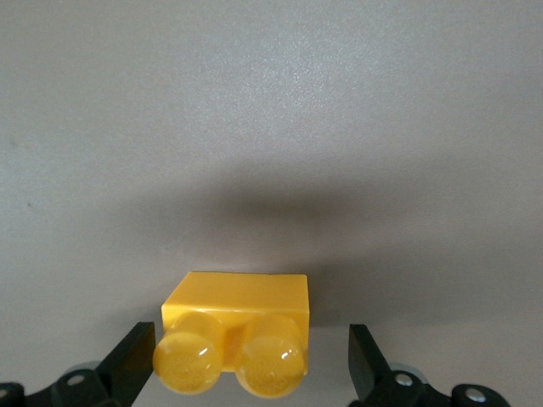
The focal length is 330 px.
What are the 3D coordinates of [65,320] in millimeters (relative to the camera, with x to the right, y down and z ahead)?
(-115, 62, 180)

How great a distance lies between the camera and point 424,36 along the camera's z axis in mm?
145

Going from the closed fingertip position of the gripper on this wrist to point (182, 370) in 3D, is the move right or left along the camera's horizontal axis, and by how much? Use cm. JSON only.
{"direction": "left", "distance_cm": 2.4}

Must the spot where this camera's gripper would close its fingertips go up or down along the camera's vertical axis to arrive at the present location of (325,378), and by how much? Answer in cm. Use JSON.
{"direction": "down", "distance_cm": 3.2}

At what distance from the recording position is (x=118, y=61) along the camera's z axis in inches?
6.02

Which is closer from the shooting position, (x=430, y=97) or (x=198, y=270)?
(x=430, y=97)

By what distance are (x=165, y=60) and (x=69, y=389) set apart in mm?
135

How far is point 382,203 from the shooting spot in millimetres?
159

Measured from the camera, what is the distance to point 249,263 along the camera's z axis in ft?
0.55

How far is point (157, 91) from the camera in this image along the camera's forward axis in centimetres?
15.5

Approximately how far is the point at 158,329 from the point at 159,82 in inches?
5.03

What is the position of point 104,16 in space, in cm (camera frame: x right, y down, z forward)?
(-7.8, -8.7, 14.9)

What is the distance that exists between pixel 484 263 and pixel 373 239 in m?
0.06

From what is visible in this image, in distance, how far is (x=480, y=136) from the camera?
0.15 m

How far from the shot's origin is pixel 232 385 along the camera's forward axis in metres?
0.18

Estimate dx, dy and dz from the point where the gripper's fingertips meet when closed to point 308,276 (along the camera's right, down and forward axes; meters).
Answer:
(0.028, -0.027, 0.004)

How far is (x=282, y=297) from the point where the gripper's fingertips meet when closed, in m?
0.04

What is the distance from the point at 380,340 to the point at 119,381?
0.12m

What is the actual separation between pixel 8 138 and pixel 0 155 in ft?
0.03

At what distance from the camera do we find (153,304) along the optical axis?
0.575 feet

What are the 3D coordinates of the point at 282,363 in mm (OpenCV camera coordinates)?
(3, 56, 116)

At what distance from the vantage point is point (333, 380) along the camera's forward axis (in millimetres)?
179

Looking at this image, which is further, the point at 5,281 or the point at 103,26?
the point at 5,281

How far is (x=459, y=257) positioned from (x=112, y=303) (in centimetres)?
18.2

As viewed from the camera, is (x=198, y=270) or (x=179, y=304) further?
(x=198, y=270)
